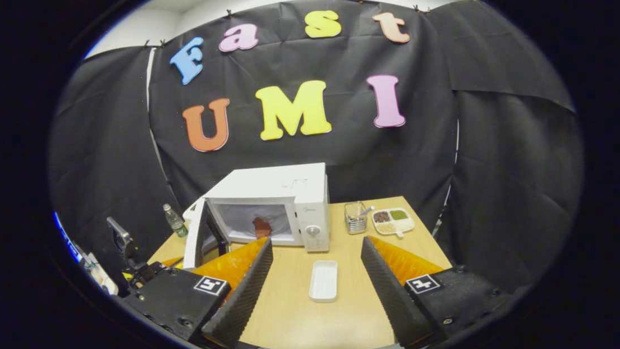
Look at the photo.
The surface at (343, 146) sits 0.880 meters from the camera.
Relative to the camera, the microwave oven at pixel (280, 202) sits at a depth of 0.519 meters.
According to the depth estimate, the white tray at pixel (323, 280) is 0.430 meters from the camera.
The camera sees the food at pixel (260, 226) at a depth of 0.661 meters.
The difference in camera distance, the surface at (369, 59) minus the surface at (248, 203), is 0.180 meters.
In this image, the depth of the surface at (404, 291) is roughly 0.062 meters.
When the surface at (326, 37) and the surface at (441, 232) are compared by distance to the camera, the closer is the surface at (326, 37).
